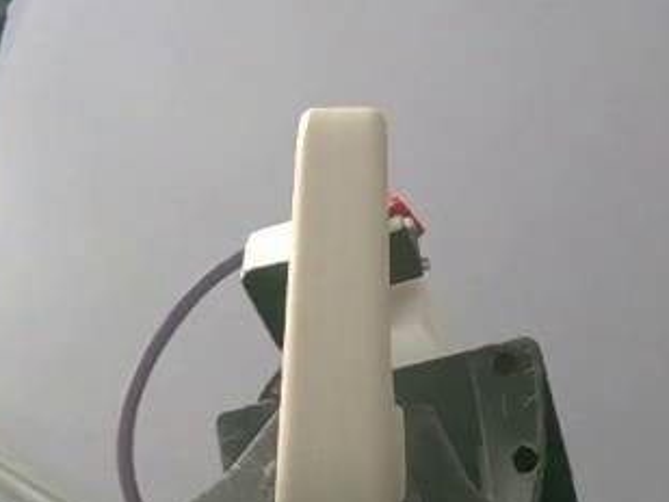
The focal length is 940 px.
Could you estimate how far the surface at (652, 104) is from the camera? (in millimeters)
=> About 759 millimeters
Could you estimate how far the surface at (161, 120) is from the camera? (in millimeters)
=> About 883 millimeters
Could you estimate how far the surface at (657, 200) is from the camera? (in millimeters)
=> About 765 millimeters
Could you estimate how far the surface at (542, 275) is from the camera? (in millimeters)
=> About 797 millimeters
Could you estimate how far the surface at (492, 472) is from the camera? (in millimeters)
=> About 269 millimeters
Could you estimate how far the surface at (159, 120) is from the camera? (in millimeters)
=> About 884 millimeters
